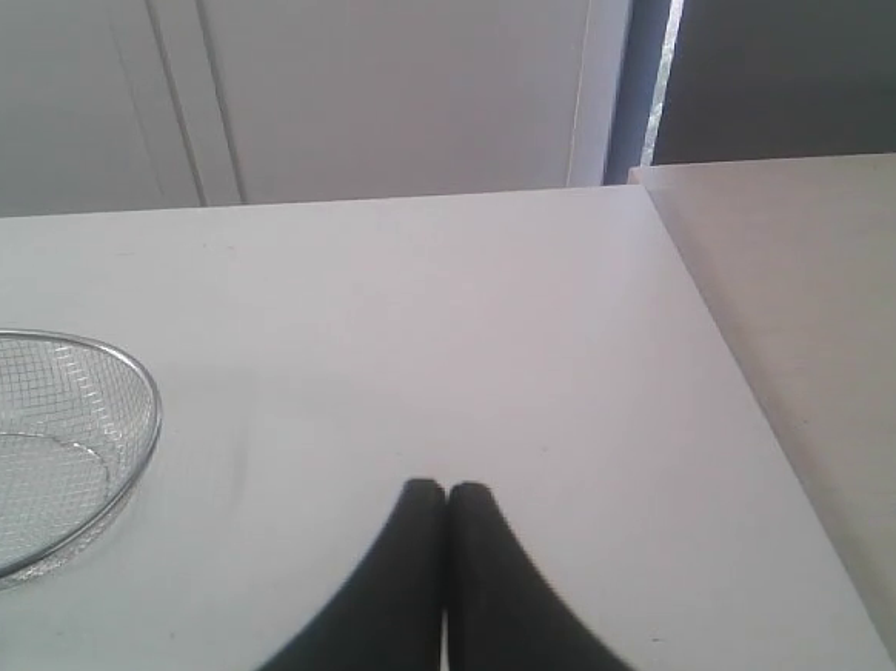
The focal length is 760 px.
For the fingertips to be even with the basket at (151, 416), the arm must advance 34.7 centimetres.
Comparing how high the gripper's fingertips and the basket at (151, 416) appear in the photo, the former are lower.
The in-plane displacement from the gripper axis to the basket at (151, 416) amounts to 19.0 centimetres to the left and 14.7 centimetres down.
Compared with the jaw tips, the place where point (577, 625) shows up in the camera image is lower.
